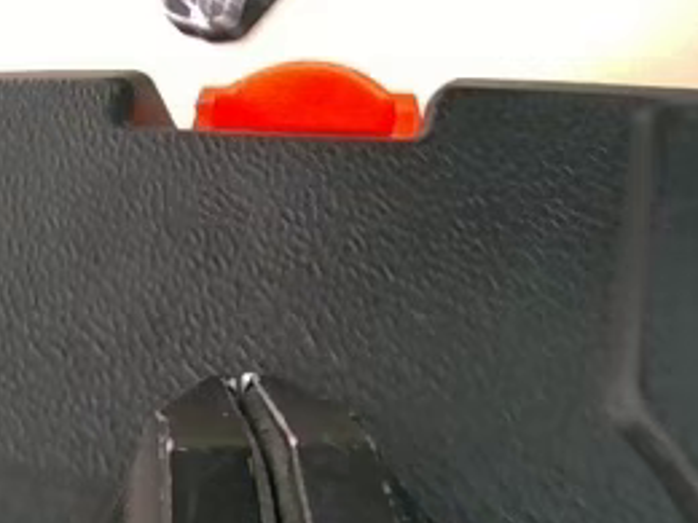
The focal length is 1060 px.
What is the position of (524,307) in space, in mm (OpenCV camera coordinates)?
(18, 5, 117)

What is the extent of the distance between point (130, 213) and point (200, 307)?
0.018m

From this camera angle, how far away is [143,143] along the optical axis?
135 millimetres

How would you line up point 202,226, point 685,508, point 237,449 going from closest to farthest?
point 237,449 → point 685,508 → point 202,226

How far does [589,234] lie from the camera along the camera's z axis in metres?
0.123

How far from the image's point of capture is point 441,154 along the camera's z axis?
13.1cm

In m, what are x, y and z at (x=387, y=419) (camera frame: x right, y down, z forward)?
(0.004, 0.016, 0.109)

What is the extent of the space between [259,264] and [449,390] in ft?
0.086

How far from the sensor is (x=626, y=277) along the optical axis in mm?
119

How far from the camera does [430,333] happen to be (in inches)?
4.54

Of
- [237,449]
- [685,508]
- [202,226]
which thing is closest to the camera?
[237,449]

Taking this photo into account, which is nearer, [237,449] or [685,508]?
[237,449]

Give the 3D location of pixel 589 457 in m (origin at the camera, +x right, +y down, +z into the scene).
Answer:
(0.023, 0.019, 0.106)

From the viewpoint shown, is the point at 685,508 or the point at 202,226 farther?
the point at 202,226

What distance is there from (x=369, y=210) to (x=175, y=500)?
62 millimetres

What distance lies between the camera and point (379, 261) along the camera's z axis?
0.121 metres

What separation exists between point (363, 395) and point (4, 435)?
0.039 meters

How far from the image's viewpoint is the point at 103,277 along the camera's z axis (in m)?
0.121

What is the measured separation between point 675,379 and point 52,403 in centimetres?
6.4

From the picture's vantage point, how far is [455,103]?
13.7 cm

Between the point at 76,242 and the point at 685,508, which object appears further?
the point at 76,242

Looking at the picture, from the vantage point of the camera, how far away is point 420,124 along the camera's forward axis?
0.136 metres
